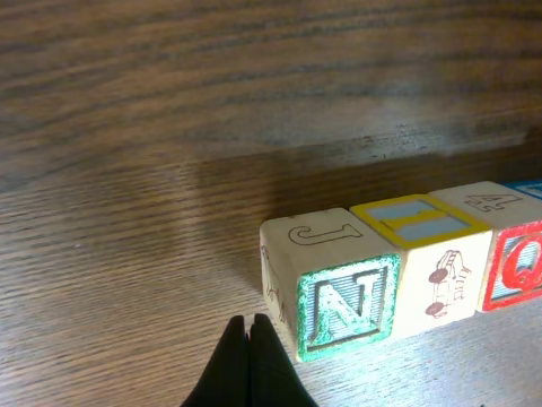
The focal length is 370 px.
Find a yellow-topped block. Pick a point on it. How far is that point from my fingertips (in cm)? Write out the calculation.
Where the fingertips would meet: pixel (248, 334), depth ≈ 9.5 cm
Yellow-topped block: pixel (419, 262), depth ≈ 9.9 cm
Forward = object depth − fingertip depth = 9.9 − 9.5 = 0.4 cm
Right of the fingertips ≈ 4.6 cm
Down from the fingertips ≈ -1.8 cm
Distance = √(forward² + right² + down²) = √(0.4² + 4.6² + (-1.8)²) = 5.0 cm
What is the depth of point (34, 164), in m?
0.092
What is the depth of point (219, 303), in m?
0.123
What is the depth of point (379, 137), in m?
0.116
